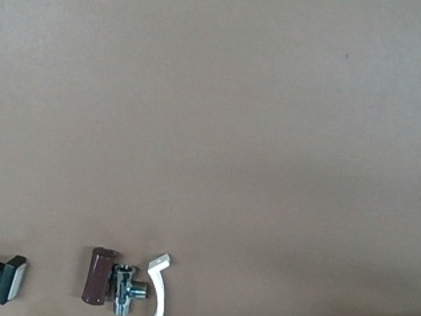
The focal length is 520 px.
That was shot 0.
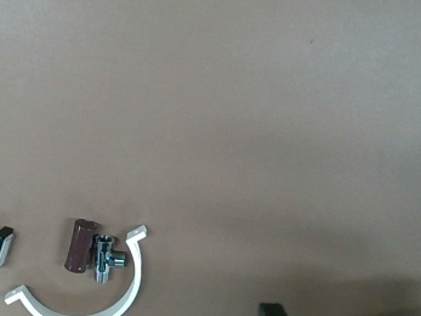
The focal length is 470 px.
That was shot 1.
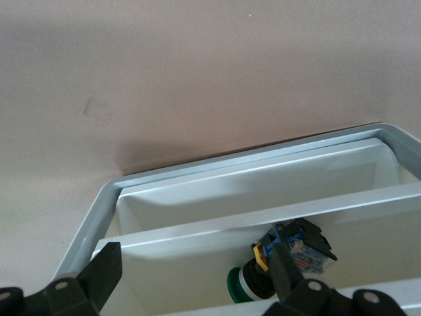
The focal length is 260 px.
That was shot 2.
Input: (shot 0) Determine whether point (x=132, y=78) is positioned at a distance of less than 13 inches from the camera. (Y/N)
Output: N
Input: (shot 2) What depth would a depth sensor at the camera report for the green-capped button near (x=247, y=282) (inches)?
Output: It's roughly 7.4 inches from the lens.
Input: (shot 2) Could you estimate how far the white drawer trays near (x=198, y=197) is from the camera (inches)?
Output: 10.0 inches, roughly.
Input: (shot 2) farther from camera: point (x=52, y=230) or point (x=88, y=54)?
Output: Point (x=52, y=230) is the farther one.
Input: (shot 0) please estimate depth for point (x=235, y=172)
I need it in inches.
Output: About 23.7 inches.
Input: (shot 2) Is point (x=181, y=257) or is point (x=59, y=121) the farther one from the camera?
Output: That's point (x=59, y=121).
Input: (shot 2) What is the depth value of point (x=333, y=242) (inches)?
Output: The depth is 7.6 inches.
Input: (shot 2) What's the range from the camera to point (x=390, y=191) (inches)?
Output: I'd estimate 6.8 inches.
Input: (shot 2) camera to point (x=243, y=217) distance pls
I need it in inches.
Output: About 7.3 inches.
